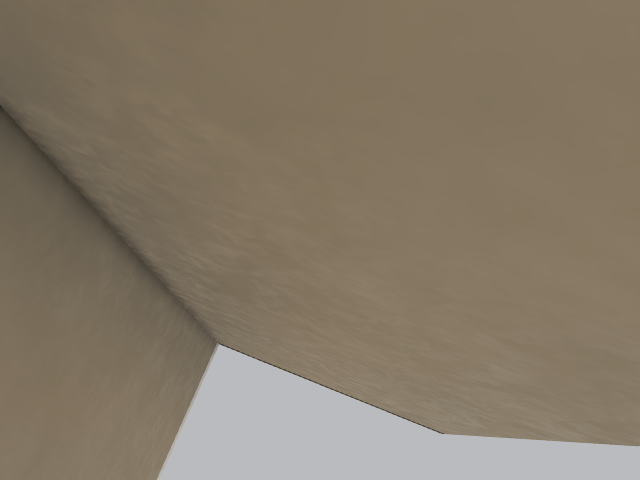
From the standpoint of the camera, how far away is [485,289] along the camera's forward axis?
1.596ft

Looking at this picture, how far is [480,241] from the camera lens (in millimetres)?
400

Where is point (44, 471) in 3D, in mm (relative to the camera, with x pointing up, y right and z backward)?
(-379, -451, -940)

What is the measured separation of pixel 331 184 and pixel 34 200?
0.390 m

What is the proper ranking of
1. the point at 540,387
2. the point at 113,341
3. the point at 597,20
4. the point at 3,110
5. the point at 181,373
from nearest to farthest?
the point at 597,20
the point at 3,110
the point at 540,387
the point at 113,341
the point at 181,373

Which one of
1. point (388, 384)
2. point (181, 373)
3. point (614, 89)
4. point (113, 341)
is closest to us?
point (614, 89)

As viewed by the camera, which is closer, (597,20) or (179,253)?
(597,20)

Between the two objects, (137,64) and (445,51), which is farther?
(137,64)

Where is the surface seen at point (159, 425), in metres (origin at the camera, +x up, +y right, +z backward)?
(-0.526, -0.456, -1.630)

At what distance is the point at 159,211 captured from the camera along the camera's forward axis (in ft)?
2.156

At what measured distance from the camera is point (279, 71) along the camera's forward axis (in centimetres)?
29.9

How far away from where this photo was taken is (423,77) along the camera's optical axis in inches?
10.23

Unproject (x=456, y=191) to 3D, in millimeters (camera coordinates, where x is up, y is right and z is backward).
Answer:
(29, 82, -347)

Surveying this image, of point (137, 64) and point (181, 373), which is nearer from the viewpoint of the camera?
point (137, 64)

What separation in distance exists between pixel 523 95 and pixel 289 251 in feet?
1.270

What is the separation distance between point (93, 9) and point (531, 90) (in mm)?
232

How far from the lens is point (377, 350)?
3.141 feet

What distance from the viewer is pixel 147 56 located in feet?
1.107

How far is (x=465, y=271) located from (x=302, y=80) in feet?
0.773

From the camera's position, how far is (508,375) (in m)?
0.758

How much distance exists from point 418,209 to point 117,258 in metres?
0.646

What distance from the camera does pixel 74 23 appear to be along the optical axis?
0.334 m

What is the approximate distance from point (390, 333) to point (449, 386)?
291 millimetres
